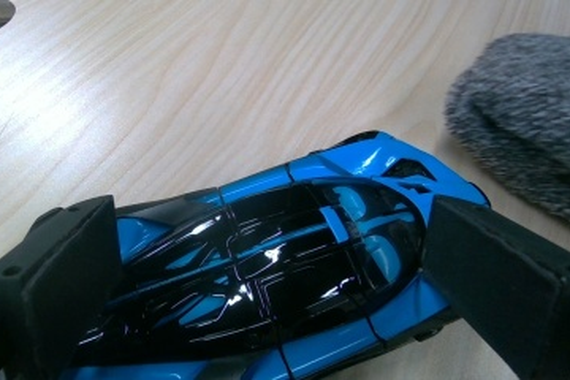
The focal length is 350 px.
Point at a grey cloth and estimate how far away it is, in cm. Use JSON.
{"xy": [520, 135], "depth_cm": 12.3}
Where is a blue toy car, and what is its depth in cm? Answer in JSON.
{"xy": [282, 269], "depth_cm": 8.8}
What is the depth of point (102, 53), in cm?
19.7
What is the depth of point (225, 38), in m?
0.201
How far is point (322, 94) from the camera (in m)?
0.173
